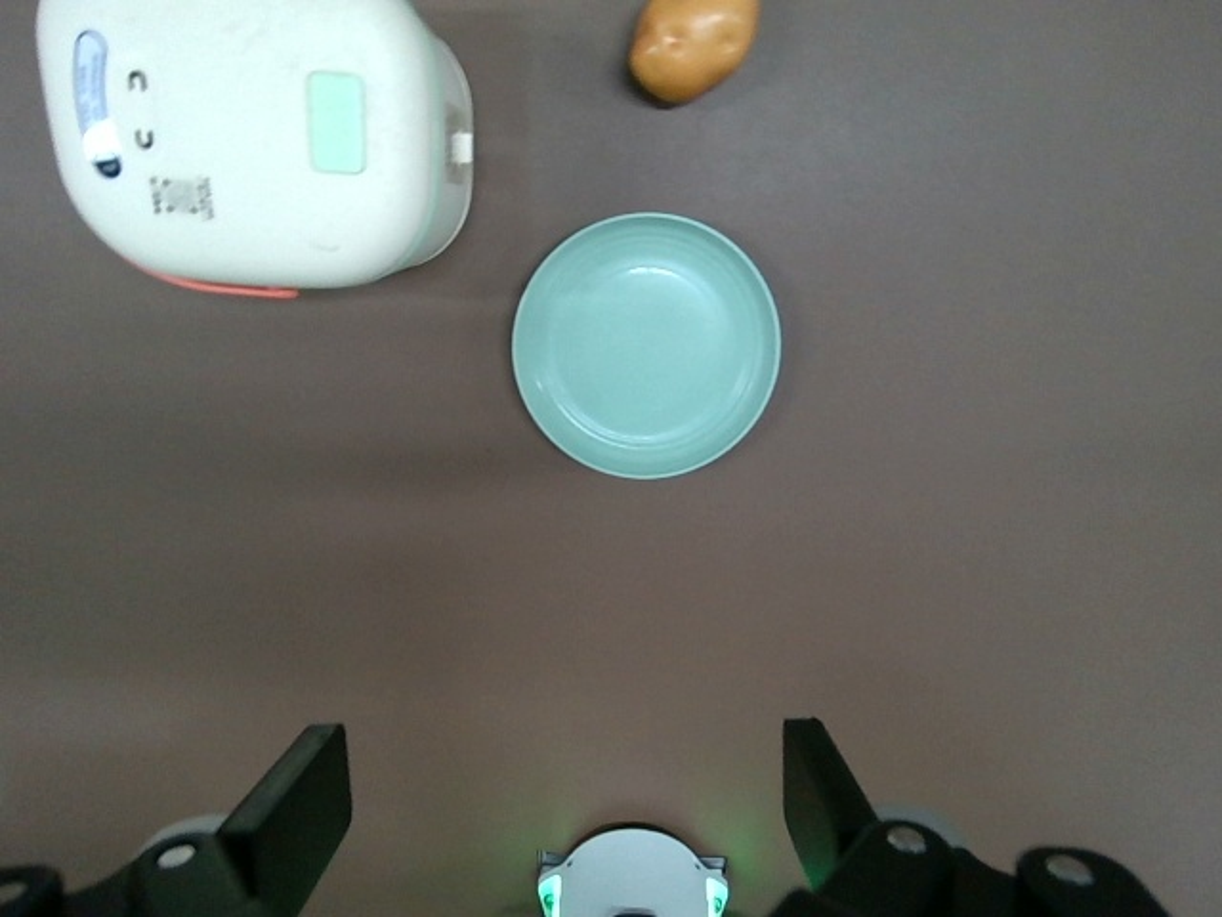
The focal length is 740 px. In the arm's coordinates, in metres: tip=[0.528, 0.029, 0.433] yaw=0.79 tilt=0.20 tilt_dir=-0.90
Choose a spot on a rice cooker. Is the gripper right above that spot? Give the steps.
Rice cooker: pixel (251, 144)
Going straight down, the gripper lands at: (621, 350)
Offset right in the image: about -0.173 m
Offset up in the image: about 0.136 m
Image right, in the arm's axes = (cos(yaw), sin(yaw)) = (cos(0.79), sin(0.79)) = (0.704, 0.710)
Image up, in the arm's axes = (-sin(yaw), cos(yaw)) = (-0.710, 0.704)
Move = offset right * image right + offset up * image up = -0.173 * (0.704, 0.710) + 0.136 * (-0.710, 0.704) = (-0.218, -0.027) m
Goal = tip + move = (0.528, 0.029) + (-0.218, -0.027) = (0.310, 0.002) m
Length of the move = sqrt((-0.218)^2 + (-0.027)^2) = 0.220 m
Lined up (within 0.02 m)? 0.220 >= 0.02, so no
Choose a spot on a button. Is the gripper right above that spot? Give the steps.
Button: pixel (338, 125)
Going straight down, the gripper lands at: (621, 350)
Offset right in the image: about -0.129 m
Offset up in the image: about 0.143 m
Image right, in the arm's axes = (cos(yaw), sin(yaw)) = (cos(0.79), sin(0.79)) = (0.704, 0.710)
Image up, in the arm's axes = (-sin(yaw), cos(yaw)) = (-0.710, 0.704)
Move = offset right * image right + offset up * image up = -0.129 * (0.704, 0.710) + 0.143 * (-0.710, 0.704) = (-0.192, 0.009) m
Goal = tip + move = (0.528, 0.029) + (-0.192, 0.009) = (0.336, 0.038) m
Length of the move = sqrt((-0.192)^2 + 0.009^2) = 0.192 m
Lined up (within 0.02 m)? 0.192 >= 0.02, so no
